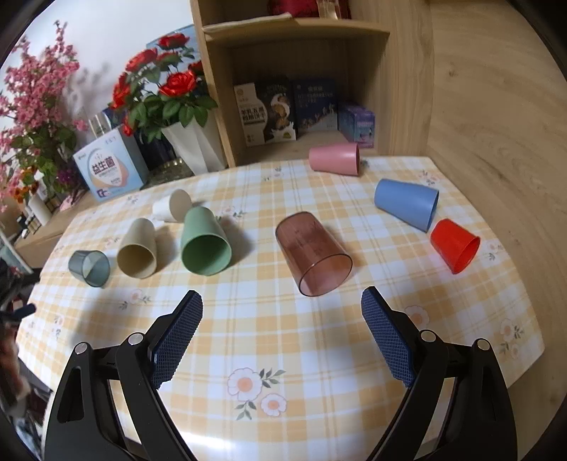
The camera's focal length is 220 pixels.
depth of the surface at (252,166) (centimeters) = 53.2
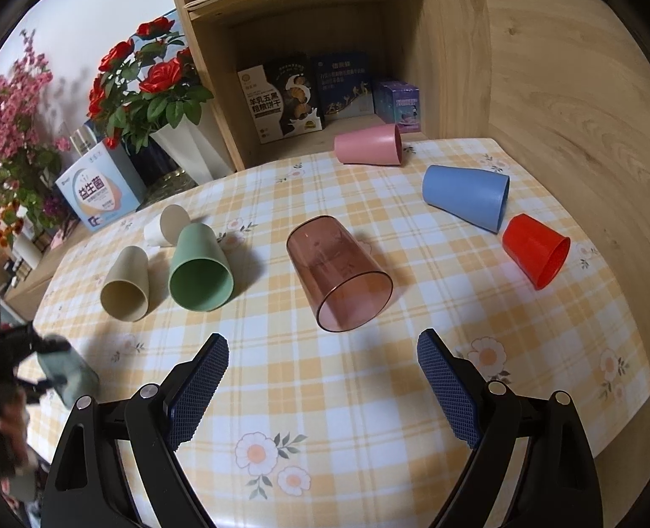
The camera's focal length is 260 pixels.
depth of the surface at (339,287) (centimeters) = 20.1
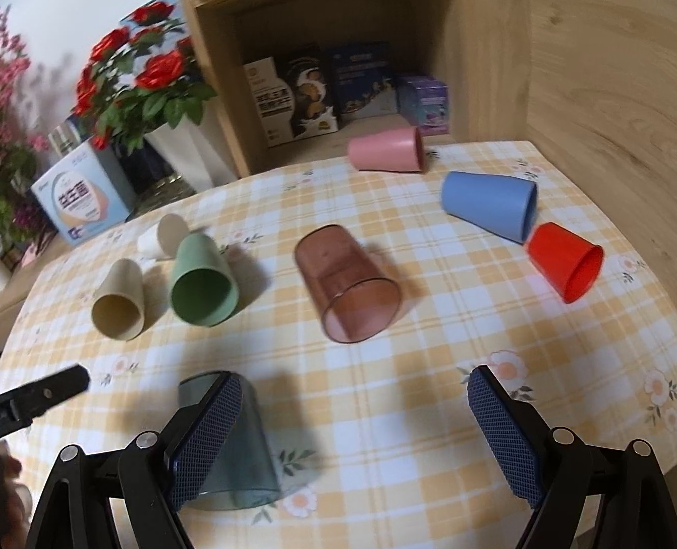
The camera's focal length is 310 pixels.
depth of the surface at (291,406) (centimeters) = 23.9
